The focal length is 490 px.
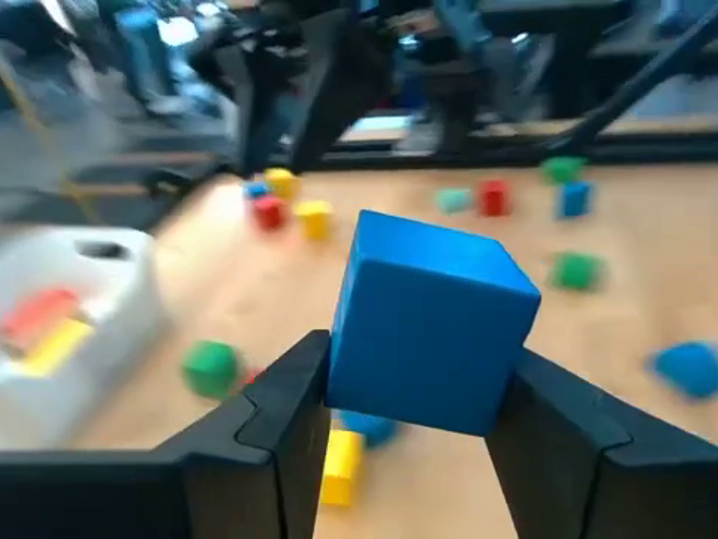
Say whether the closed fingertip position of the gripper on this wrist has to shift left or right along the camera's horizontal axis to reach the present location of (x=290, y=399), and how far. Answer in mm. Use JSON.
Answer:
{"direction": "left", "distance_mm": 19}

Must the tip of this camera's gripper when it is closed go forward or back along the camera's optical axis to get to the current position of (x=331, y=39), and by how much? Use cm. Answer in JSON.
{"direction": "forward", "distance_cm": 12.8}

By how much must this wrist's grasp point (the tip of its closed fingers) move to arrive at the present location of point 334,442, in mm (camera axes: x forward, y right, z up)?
(173, -23, -81)

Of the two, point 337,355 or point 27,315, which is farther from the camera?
point 27,315

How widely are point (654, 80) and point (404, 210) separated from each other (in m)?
0.311

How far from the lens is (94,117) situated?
468.5 cm

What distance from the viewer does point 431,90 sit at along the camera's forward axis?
24.27 inches

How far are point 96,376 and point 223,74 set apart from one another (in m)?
0.245

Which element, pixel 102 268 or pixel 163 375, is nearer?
pixel 163 375

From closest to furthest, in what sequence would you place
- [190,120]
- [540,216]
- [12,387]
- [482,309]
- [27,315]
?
[482,309] → [12,387] → [27,315] → [540,216] → [190,120]

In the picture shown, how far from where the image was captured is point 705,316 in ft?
1.230

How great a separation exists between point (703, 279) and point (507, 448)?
1.393 ft

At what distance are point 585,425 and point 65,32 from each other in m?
4.859

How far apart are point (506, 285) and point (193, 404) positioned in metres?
0.332

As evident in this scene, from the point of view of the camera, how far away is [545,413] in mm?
71

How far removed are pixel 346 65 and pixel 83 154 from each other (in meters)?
4.206

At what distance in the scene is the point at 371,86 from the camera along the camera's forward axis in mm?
259

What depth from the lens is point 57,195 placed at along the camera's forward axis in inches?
125.37

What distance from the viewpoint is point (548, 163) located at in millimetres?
597

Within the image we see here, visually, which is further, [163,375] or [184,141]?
[184,141]

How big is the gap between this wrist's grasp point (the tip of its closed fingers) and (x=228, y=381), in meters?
0.277

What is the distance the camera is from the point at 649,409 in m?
0.310

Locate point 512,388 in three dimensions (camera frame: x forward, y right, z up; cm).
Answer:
(8.2, 2.6, -2.0)

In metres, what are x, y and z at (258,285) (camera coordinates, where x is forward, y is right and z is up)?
(0.487, -0.102, -0.016)

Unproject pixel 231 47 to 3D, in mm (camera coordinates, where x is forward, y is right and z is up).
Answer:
(285, -76, 131)

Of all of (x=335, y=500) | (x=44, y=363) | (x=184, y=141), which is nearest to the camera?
(x=335, y=500)

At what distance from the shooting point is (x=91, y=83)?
4.038 m
